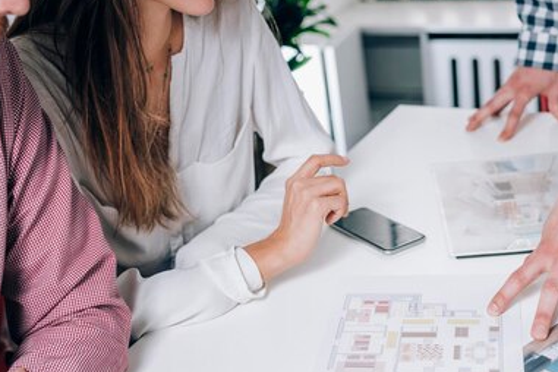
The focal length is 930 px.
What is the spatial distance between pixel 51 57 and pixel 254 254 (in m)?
0.38

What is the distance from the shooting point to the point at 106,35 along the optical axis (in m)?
1.24

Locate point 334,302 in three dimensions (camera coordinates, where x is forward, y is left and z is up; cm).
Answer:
(110, -7, -14)

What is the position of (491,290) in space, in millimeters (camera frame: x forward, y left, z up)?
(1077, -249, -123)

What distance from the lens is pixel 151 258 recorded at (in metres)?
1.33

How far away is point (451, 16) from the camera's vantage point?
3.11 m

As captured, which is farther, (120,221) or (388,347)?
(120,221)

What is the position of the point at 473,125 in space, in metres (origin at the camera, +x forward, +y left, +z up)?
(1.55, -0.33, 0.10)

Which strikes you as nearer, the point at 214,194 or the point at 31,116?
the point at 31,116

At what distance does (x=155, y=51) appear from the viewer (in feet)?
4.50

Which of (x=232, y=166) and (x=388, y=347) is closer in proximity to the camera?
(x=388, y=347)

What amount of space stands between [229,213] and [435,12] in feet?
6.55

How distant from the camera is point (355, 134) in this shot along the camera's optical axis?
3.31m

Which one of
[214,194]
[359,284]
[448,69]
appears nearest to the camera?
[359,284]

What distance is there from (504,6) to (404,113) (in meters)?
1.66

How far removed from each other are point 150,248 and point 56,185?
297mm

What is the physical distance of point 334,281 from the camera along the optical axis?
115cm

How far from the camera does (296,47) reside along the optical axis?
2414 mm

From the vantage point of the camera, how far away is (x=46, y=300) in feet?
3.35

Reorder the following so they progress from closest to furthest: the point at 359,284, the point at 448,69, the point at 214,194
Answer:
1. the point at 359,284
2. the point at 214,194
3. the point at 448,69

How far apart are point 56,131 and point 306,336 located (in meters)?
0.42

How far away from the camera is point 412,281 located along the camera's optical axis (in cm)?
112

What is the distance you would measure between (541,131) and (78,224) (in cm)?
82
